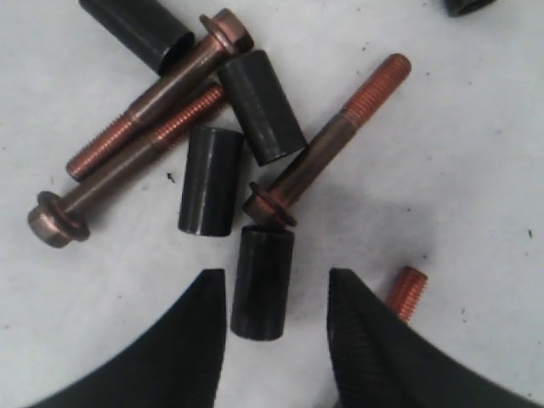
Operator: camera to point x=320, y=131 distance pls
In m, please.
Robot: 0.143 meters
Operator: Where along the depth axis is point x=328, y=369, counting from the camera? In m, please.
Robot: 0.148 meters
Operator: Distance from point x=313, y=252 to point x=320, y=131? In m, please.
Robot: 0.042 meters
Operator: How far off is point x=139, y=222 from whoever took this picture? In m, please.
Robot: 0.145 meters
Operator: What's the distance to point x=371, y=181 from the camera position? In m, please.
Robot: 0.148 meters
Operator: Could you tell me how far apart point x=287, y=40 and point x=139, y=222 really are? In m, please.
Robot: 0.081 meters
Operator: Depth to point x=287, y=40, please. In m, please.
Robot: 0.146 meters
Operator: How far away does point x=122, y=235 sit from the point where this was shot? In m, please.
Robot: 0.145 meters
